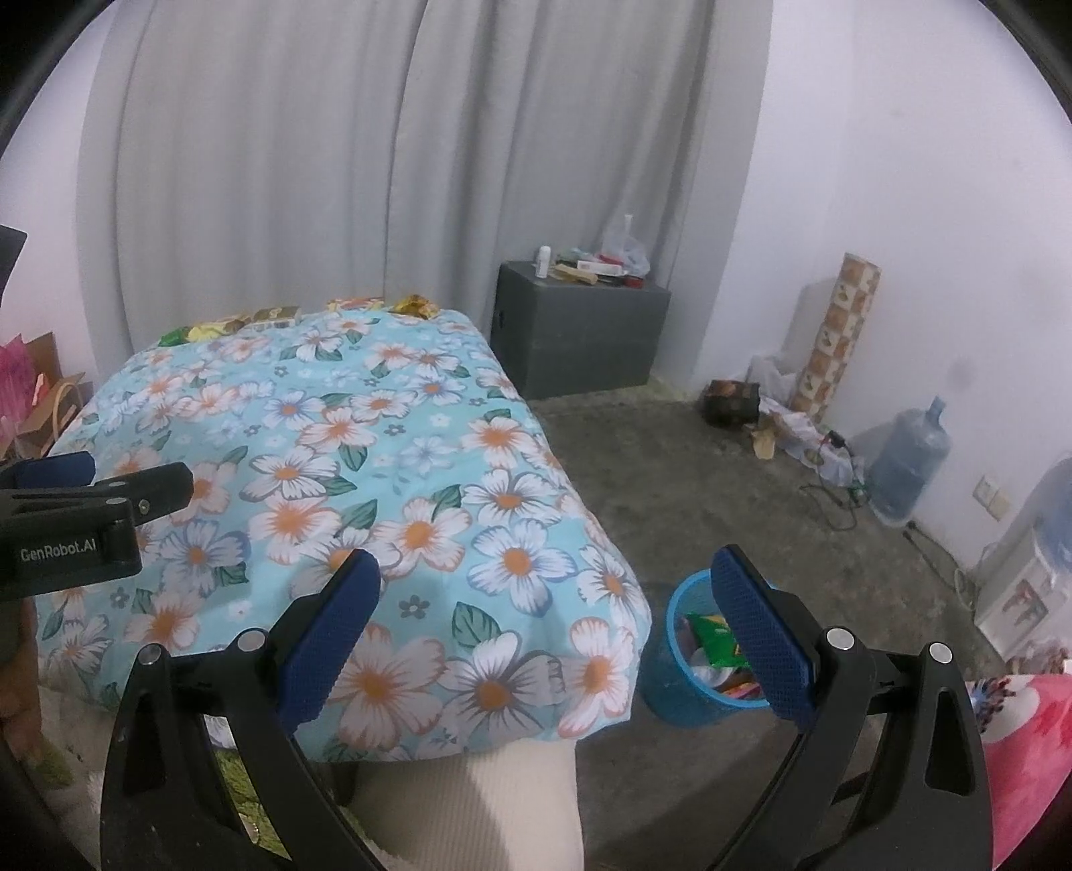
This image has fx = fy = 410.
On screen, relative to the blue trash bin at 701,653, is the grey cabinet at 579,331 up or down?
up
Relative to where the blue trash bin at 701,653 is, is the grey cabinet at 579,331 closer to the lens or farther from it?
farther
